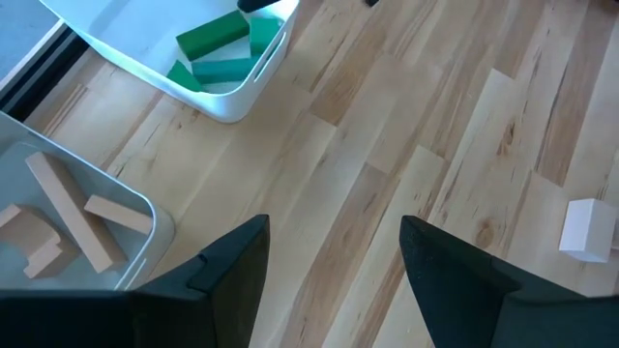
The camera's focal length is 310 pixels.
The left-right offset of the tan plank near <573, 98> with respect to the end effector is 31.9 centimeters to the right.
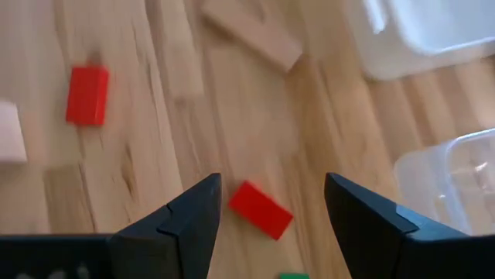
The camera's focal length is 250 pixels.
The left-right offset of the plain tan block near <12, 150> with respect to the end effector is 23.9 centimeters to the left.
